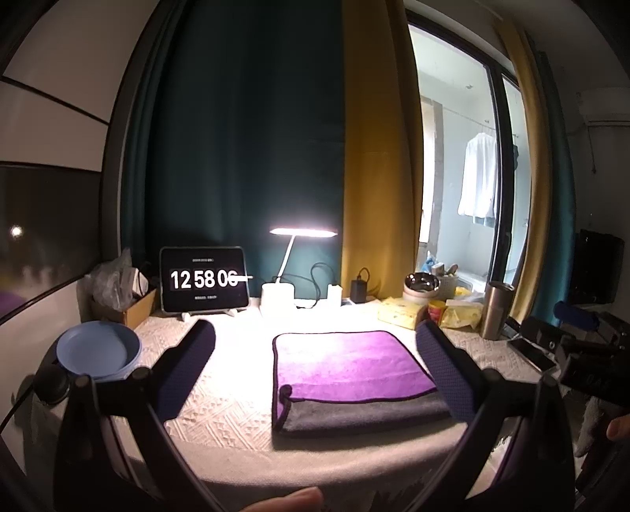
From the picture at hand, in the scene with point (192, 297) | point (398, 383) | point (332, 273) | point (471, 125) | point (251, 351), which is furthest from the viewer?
point (471, 125)

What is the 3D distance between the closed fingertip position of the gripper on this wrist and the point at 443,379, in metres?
0.077

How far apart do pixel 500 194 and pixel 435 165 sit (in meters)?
1.431

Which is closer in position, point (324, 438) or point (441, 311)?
point (324, 438)

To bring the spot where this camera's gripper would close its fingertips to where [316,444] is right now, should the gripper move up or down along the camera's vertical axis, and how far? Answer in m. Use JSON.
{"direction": "down", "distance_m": 0.218}

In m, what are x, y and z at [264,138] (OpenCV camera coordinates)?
(-0.134, -0.324, 0.607)

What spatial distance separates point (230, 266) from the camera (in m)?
0.652

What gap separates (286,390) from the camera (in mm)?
348

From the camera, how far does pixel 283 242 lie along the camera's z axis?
69.4cm

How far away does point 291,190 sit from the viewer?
0.656 metres

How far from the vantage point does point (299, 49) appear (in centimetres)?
54.0

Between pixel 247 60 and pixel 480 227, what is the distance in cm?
258.2

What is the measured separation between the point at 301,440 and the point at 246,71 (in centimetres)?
86.2

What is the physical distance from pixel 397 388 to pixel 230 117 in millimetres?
770

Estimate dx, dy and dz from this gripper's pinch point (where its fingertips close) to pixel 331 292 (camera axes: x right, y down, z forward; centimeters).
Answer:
(5.5, 7.4, 55.4)

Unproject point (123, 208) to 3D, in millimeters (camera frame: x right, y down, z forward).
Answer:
(-523, -127, 504)

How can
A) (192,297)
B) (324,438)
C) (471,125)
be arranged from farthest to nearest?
1. (471,125)
2. (192,297)
3. (324,438)

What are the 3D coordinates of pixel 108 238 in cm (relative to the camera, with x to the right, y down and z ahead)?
(-55.6, -4.5, 48.1)

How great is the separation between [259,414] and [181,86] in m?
0.819

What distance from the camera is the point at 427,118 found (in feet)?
6.915

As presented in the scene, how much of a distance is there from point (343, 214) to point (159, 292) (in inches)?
22.65

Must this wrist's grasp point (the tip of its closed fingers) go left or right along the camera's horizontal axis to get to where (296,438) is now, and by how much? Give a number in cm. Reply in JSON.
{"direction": "left", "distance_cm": 2.2}

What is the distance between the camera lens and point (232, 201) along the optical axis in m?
0.654

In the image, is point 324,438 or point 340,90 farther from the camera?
point 340,90

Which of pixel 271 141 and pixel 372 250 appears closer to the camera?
pixel 271 141

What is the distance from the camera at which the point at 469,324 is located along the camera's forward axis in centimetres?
53.3

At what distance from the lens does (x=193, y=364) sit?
83 mm
